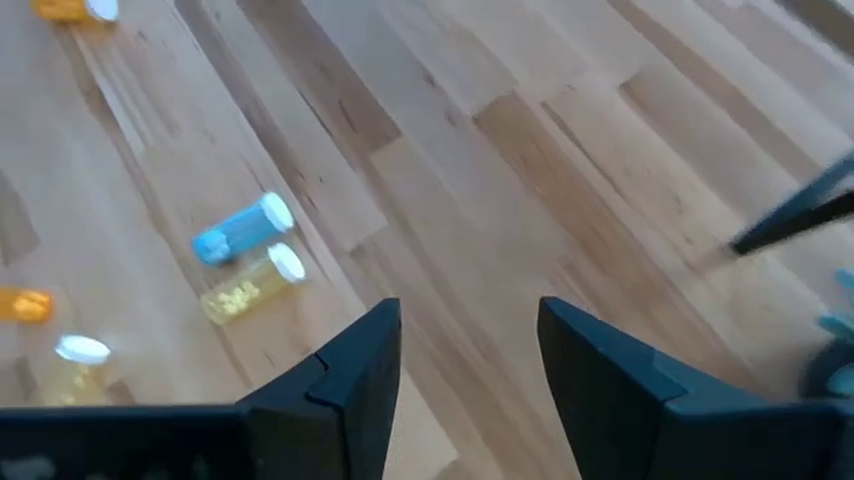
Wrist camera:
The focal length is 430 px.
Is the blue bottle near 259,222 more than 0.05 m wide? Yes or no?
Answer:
No
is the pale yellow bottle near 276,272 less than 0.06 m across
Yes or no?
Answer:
Yes
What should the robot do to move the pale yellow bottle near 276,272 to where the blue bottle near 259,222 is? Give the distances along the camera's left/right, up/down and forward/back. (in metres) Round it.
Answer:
Left by 0.01 m, up by 0.03 m and back by 0.01 m
